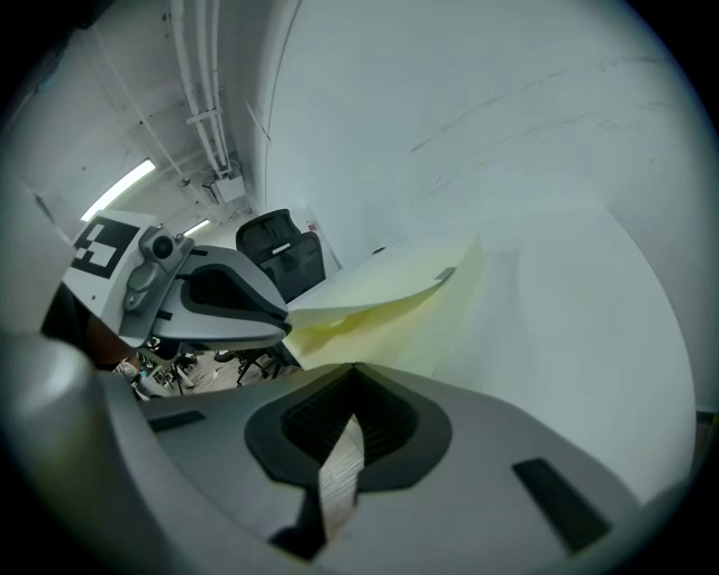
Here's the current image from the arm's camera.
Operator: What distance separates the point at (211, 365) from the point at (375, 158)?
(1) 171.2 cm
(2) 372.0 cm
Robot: (2) 372.0 cm
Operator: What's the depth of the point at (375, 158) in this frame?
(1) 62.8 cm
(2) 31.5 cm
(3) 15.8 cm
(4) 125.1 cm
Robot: (1) 62.8 cm
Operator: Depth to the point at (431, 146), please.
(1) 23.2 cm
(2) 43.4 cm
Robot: (2) 43.4 cm
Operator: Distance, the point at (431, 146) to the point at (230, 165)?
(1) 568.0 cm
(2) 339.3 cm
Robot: (2) 339.3 cm
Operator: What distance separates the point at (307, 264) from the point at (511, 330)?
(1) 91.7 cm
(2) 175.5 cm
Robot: (1) 91.7 cm
